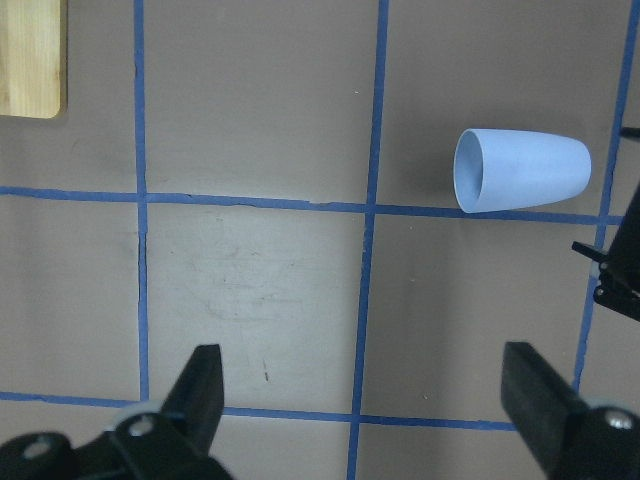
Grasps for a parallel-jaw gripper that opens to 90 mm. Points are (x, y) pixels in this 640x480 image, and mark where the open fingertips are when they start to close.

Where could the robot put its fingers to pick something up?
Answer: [[518, 217], [527, 120]]

